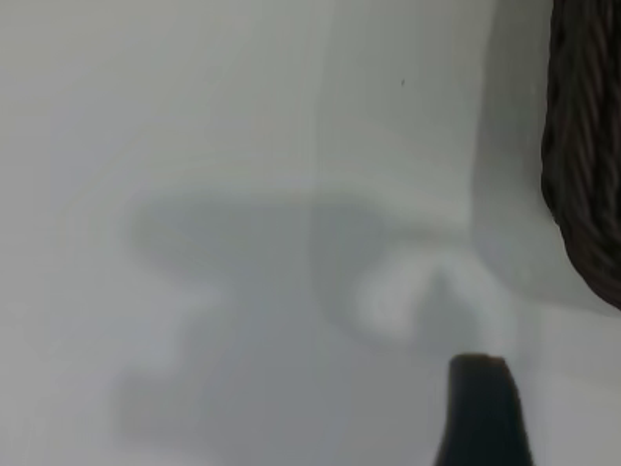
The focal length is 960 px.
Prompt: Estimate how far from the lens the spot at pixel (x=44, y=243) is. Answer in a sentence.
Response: The spot at pixel (x=44, y=243) has a depth from the camera of 38.1 centimeters.

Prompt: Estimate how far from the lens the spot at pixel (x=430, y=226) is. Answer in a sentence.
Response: The spot at pixel (x=430, y=226) has a depth from the camera of 38.1 centimeters.

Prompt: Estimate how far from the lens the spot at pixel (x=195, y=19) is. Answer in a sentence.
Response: The spot at pixel (x=195, y=19) has a depth from the camera of 38.0 centimeters.

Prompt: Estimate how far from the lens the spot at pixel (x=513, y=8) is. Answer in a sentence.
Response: The spot at pixel (x=513, y=8) has a depth from the camera of 38.0 centimeters.

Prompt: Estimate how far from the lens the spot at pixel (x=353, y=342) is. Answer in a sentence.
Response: The spot at pixel (x=353, y=342) has a depth from the camera of 38.2 centimeters.

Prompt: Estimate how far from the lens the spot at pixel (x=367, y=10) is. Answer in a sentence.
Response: The spot at pixel (x=367, y=10) has a depth from the camera of 38.0 centimeters.

